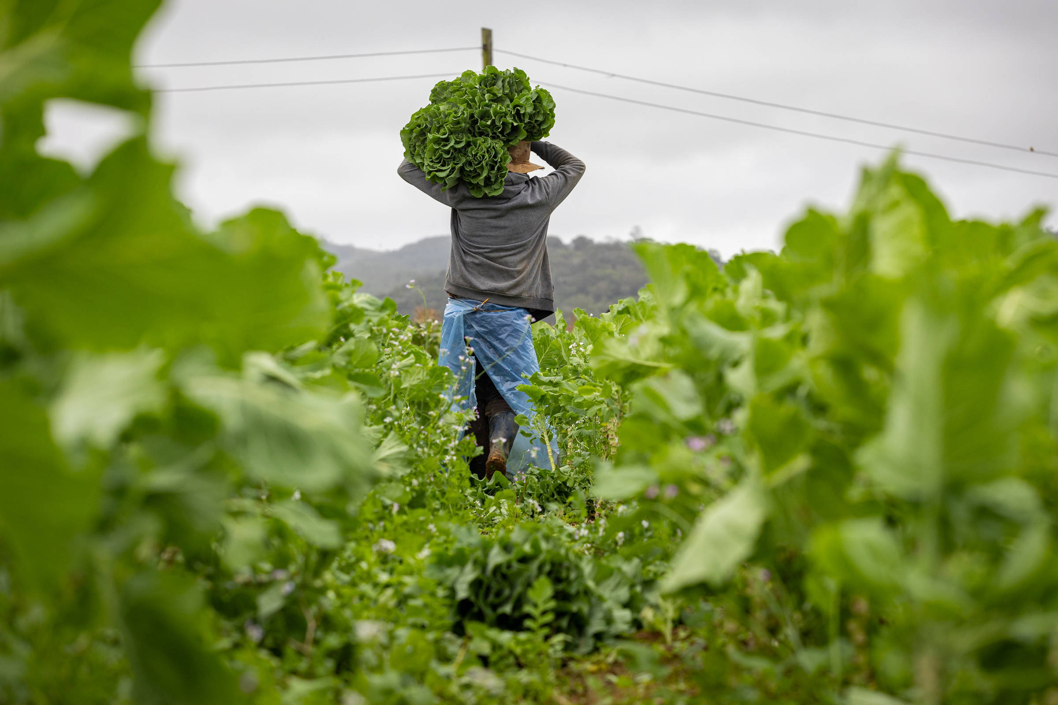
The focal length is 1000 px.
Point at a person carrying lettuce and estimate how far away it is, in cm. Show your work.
Location: (500, 295)
Edge pixels: (490, 67), (490, 479)
Size in the image = 479 - 67 = 412 px
Actual size ~ 195.3 cm
Distance from the camera = focal length * actual size / size in the image = 1000 * 195.3 / 412 = 474.0 cm
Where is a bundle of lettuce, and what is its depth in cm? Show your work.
Location: (476, 128)
Edge pixels: (414, 164), (544, 90)
Size in the image = sqrt((544 - 414)**2 + (164 - 90)**2) = 150 px
Actual size ~ 69.0 cm
Distance from the camera = focal length * actual size / size in the image = 1000 * 69.0 / 150 = 460.0 cm
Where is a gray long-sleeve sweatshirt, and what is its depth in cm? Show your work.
Location: (504, 232)
Edge pixels: (480, 300), (538, 142)
Size in the image = sqrt((538 - 480)**2 + (300 - 142)**2) = 168 px
Actual size ~ 80.0 cm
Distance from the camera = focal length * actual size / size in the image = 1000 * 80.0 / 168 = 476.2 cm
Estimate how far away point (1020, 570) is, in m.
1.88
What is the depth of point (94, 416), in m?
1.89
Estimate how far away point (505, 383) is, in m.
4.70
